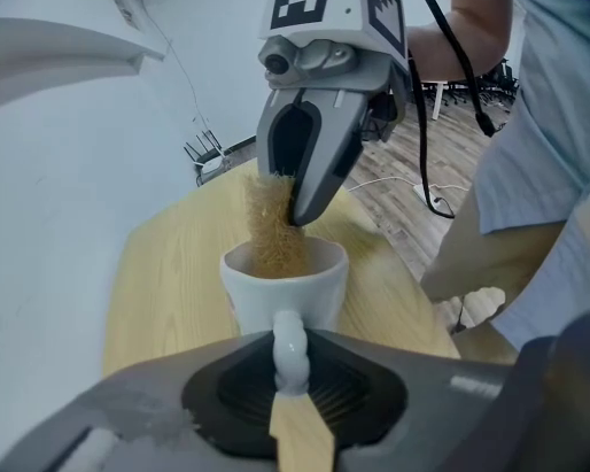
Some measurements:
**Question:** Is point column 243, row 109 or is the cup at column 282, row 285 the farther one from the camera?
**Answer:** Point column 243, row 109.

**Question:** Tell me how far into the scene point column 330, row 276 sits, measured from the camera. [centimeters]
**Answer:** 11.6 cm.

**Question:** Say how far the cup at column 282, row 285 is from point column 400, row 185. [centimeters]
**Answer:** 133.6 cm.

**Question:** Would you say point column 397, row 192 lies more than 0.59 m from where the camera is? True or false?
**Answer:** True.

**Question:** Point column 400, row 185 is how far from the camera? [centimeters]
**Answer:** 112.8 cm.

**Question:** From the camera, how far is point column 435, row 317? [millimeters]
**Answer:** 146 mm.

